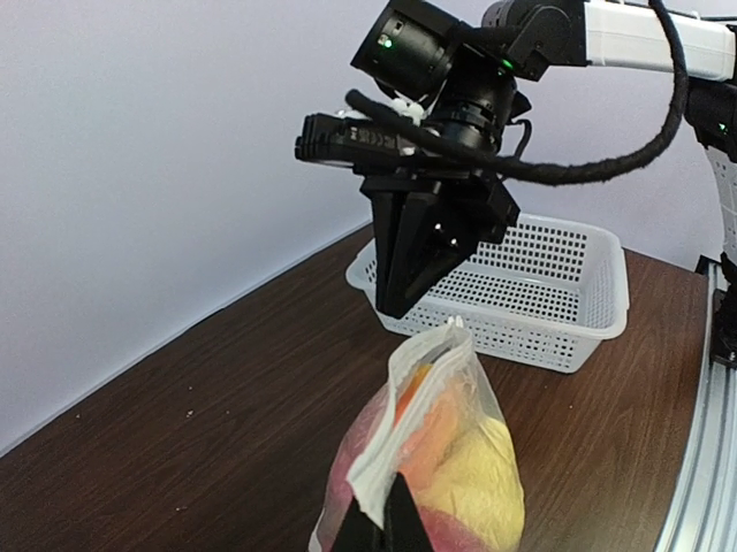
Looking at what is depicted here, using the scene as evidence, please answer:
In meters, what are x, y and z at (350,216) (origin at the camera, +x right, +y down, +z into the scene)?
(-0.062, -0.158, 0.850)

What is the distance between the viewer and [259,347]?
551mm

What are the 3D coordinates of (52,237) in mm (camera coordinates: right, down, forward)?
(-471, -73, 419)

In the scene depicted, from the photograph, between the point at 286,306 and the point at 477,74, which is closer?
the point at 477,74

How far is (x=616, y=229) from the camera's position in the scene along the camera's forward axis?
727 millimetres

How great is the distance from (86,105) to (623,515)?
32.43 inches

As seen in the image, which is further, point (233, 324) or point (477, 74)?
point (233, 324)

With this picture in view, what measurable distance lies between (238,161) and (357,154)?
0.513 meters

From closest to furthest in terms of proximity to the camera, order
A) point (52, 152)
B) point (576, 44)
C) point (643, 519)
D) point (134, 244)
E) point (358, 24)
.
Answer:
1. point (576, 44)
2. point (643, 519)
3. point (52, 152)
4. point (134, 244)
5. point (358, 24)

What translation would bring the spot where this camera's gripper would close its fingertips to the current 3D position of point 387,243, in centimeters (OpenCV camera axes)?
(0.5, -8.1, 14.9)

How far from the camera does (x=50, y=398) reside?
45.2 centimetres

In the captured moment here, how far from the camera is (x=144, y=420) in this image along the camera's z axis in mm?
442

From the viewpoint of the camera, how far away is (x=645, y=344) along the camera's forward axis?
0.461 metres

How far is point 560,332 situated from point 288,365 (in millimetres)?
350

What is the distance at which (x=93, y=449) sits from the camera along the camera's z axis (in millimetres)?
399

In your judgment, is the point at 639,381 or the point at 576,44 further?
the point at 639,381

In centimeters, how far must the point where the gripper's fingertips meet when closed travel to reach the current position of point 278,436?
36.5

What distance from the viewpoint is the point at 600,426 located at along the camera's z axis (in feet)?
1.225

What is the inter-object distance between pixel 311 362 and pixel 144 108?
1.501ft

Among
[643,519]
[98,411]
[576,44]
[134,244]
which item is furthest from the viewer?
[134,244]

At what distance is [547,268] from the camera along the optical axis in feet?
1.933

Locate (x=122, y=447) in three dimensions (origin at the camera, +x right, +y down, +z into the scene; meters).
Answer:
(-0.337, 0.211, 0.403)

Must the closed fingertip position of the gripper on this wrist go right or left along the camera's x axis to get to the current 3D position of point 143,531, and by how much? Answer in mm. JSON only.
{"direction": "left", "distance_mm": 257}

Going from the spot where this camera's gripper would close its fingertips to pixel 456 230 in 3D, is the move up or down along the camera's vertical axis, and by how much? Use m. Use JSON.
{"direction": "up", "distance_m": 0.090}

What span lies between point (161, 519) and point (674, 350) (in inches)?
27.27

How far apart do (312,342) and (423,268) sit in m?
0.331

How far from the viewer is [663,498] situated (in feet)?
0.924
